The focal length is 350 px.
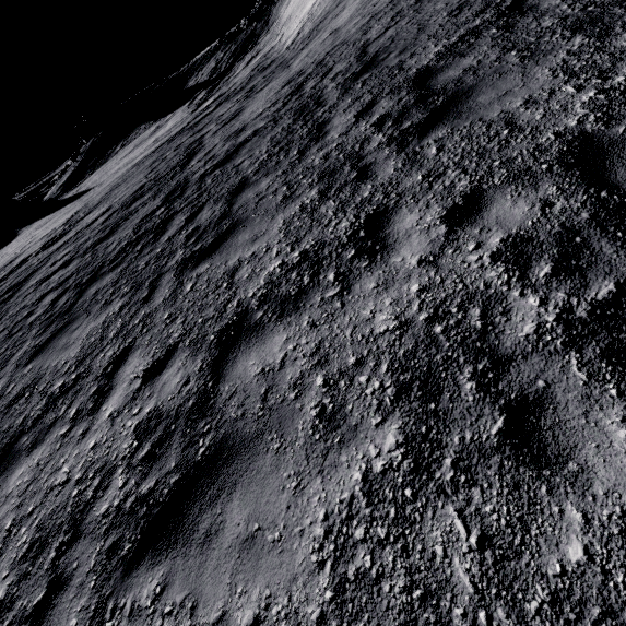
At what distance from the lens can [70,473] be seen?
4144 mm

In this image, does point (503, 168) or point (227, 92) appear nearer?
point (503, 168)

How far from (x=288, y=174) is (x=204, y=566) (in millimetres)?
5863

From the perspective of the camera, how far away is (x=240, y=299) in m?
4.62

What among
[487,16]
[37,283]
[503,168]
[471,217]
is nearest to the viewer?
[471,217]

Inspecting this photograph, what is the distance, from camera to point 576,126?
3527 mm

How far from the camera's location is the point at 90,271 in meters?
8.66

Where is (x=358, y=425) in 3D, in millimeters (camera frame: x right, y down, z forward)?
(352, 854, 2695)

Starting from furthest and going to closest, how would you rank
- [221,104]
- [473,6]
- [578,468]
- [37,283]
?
[221,104] > [37,283] > [473,6] > [578,468]

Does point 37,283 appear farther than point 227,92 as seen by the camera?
No

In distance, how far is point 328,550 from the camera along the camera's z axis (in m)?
2.28

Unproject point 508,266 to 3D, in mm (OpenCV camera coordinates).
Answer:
(1650, -399, 2894)

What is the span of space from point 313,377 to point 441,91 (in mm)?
5237

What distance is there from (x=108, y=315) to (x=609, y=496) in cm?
707

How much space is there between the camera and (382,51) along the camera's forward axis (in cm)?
812

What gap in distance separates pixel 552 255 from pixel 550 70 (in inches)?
134

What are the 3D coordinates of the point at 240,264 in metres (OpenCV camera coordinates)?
(-1.07, -0.73, 5.22)

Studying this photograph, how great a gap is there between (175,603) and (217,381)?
1.81 metres

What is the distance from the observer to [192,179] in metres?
9.41

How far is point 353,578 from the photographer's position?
2120 millimetres

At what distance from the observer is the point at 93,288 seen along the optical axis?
306 inches

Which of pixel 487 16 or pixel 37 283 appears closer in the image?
pixel 487 16

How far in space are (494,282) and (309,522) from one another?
231cm
